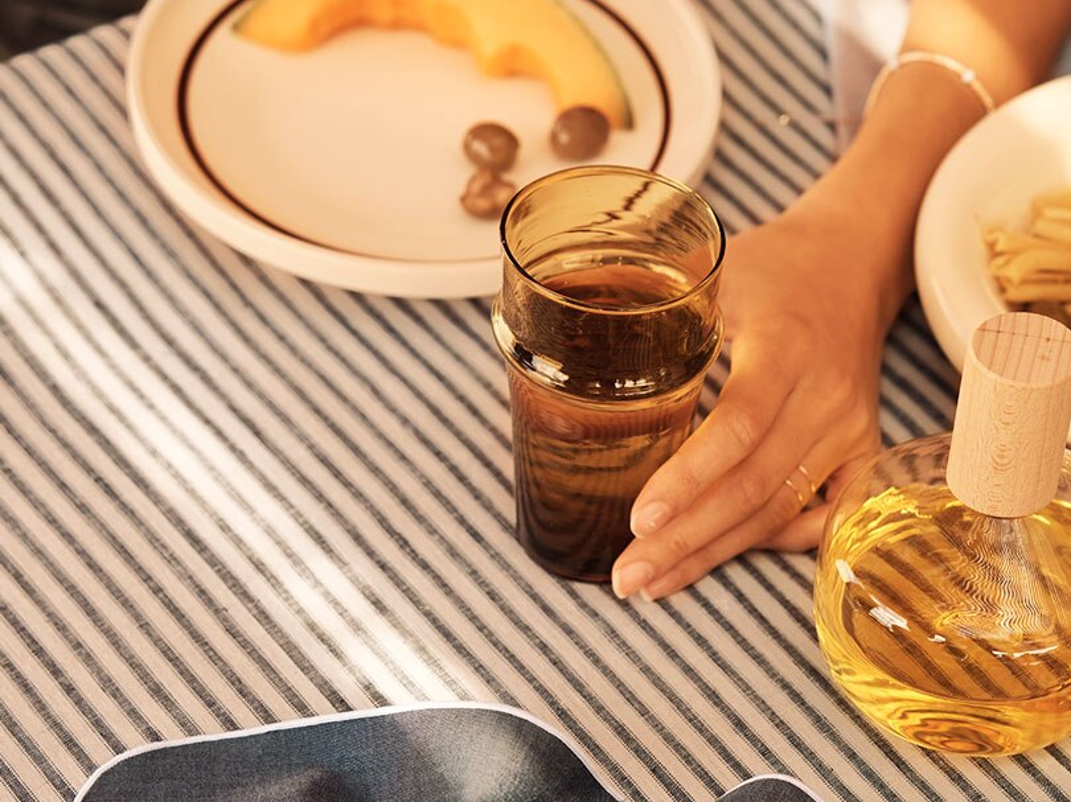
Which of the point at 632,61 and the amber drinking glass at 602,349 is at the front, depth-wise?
amber drinking glass at 602,349

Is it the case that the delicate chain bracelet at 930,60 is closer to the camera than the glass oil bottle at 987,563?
no

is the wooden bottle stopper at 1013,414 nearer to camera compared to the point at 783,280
yes

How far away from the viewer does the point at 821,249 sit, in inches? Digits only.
38.9

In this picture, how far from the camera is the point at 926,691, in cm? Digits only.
85.4

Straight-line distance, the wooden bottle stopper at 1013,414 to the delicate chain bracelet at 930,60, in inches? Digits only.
12.8

